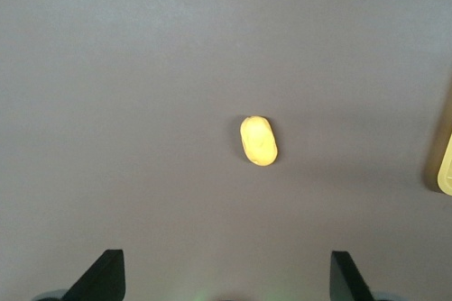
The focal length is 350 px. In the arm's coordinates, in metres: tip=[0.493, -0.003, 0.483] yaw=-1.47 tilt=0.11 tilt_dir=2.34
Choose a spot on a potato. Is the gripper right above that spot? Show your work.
Potato: at (258, 141)
Spot straight below the gripper: (265, 140)
Gap right in the image ≈ -0.011 m
Gap up in the image ≈ -0.001 m
Image right, in the arm's axes = (cos(yaw), sin(yaw)) = (cos(-1.47), sin(-1.47)) = (0.101, -0.995)
Image up, in the arm's axes = (-sin(yaw), cos(yaw)) = (0.995, 0.101)
Move = gap right × image right + gap up × image up = -0.011 × (0.101, -0.995) + (-0.001) × (0.995, 0.101) = (-0.002, 0.011) m
Target = tip + move = (0.493, -0.003) + (-0.002, 0.011) = (0.491, 0.008) m
Distance to move = √((-0.002)² + 0.011²) = 0.011 m
Lined up (within 0.02 m)? 0.011 < 0.02, so yes
